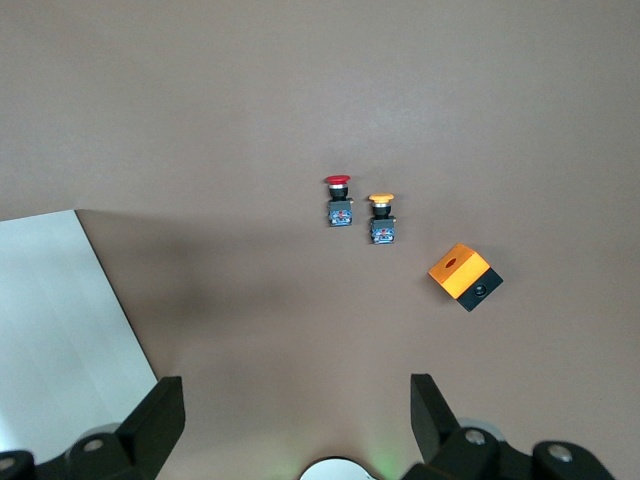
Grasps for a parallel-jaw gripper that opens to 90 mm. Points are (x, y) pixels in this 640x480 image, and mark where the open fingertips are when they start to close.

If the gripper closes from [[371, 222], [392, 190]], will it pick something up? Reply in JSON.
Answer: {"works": false, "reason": "finger_hits_object"}

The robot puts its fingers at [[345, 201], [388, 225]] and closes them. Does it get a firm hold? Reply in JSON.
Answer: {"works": false, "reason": "finger_hits_object"}

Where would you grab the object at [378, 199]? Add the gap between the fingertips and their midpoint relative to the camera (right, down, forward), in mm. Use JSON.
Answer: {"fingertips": [[364, 218], [399, 216]], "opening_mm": 57, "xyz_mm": [96, -39, 628]}

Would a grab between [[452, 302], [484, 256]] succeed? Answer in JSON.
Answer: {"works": true}

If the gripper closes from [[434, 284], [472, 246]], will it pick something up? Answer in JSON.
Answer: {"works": true}

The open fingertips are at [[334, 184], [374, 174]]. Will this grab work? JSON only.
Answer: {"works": false, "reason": "finger_hits_object"}

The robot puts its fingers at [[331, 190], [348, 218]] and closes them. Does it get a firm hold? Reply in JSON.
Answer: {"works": false, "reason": "too_narrow"}

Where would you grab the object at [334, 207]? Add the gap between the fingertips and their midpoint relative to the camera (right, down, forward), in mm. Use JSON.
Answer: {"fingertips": [[322, 200], [357, 199]], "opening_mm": 57, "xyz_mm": [28, -66, 622]}

